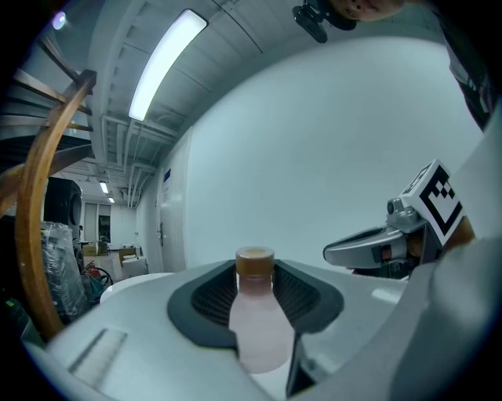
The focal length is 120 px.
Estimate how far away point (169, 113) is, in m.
1.116
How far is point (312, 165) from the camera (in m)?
0.391
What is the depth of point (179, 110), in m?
1.130
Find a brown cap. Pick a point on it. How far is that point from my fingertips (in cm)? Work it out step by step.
Where the fingertips would meet: pixel (261, 256), depth ~ 11.0 cm
Brown cap: pixel (253, 261), depth ~ 8.0 cm
Forward = object depth - fingertip depth = 8.0 - 11.0 = -3.0 cm
Right of the fingertips ~ -0.8 cm
Down from the fingertips ~ -1.0 cm
Total distance = sqrt(forward**2 + right**2 + down**2) = sqrt((-3.0)**2 + (-0.8)**2 + (-1.0)**2) = 3.3 cm
